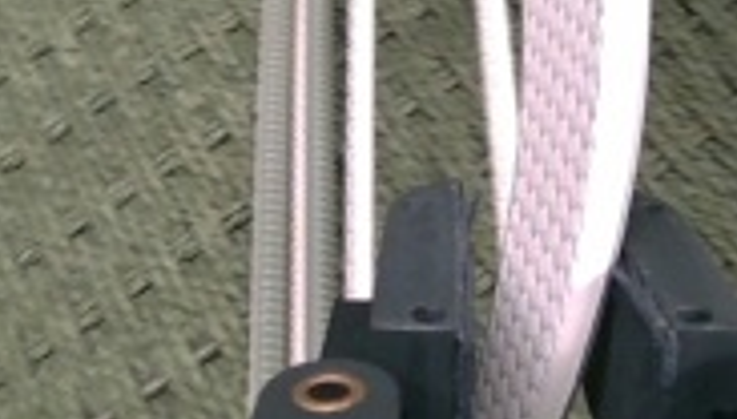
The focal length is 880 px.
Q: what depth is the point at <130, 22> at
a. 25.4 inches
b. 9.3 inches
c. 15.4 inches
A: b
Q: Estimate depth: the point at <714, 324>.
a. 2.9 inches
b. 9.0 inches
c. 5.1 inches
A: a
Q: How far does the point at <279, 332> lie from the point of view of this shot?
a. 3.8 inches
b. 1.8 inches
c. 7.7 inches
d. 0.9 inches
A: c
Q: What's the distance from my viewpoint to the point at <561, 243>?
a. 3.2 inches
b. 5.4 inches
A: a
